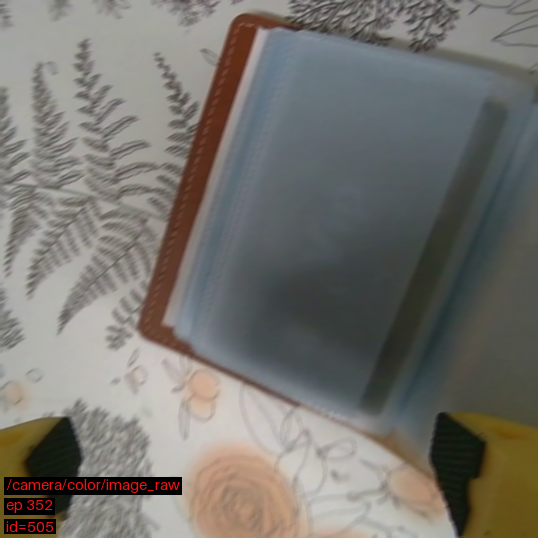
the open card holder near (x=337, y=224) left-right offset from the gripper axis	2 centimetres to the right
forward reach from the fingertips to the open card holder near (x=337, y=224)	4 centimetres
